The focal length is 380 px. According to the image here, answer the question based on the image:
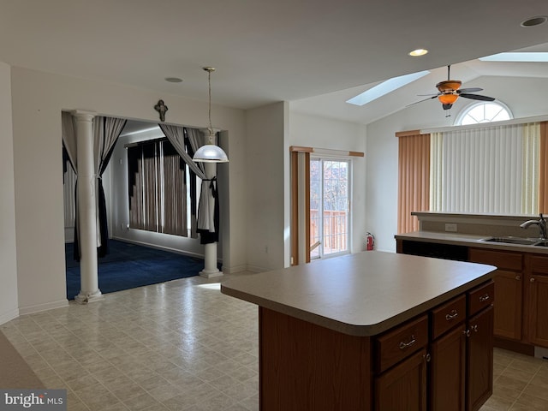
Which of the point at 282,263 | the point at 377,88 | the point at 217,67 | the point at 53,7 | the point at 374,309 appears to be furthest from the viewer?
the point at 377,88

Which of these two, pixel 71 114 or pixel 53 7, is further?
pixel 71 114

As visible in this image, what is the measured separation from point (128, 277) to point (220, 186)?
2.03 meters

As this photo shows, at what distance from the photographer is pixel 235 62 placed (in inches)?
156

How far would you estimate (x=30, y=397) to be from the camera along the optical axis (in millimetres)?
950

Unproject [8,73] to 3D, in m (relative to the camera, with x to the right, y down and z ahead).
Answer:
(-2.76, -1.38, 3.97)

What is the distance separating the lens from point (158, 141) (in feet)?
26.4

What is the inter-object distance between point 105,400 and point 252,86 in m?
3.73

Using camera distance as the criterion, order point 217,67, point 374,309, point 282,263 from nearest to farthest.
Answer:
point 374,309 → point 217,67 → point 282,263

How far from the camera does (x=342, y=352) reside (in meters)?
1.55

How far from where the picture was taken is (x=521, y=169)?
6285 mm

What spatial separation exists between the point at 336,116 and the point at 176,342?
5.20 meters

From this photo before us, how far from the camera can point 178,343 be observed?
340cm

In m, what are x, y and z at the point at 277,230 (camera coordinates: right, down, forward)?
(0.06, 0.39, 5.85)

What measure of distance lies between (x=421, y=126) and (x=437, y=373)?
6.39 m

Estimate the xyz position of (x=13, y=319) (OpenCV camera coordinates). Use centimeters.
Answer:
(-272, 119, 398)

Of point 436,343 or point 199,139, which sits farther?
point 199,139

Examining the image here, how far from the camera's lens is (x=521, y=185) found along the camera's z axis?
6.28 meters

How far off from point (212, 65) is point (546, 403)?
397 cm

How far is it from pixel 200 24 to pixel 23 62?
2199 millimetres

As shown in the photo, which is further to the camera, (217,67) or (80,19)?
(217,67)

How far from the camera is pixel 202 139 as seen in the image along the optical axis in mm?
6059

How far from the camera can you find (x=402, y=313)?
61.3 inches
